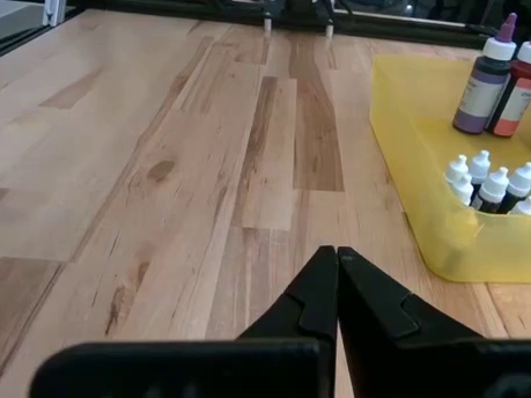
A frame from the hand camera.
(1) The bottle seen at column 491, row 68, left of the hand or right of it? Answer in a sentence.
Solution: To reach the bottle seen at column 491, row 68, the hand has to go right.
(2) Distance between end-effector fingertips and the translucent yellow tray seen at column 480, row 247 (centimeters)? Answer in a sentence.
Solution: Measured at the fingertips, my distance to the translucent yellow tray seen at column 480, row 247 is 15.4cm.
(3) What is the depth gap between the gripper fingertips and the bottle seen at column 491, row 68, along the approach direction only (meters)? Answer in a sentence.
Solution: For the fingertips to be even with the bottle seen at column 491, row 68, the arm must advance 0.295m.
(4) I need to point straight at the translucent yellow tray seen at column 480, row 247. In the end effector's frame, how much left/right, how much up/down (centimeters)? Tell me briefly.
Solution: Shift 9.9cm to the right and 5.2cm down.
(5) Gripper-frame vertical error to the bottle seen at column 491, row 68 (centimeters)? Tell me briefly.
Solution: It's 4.5cm up.
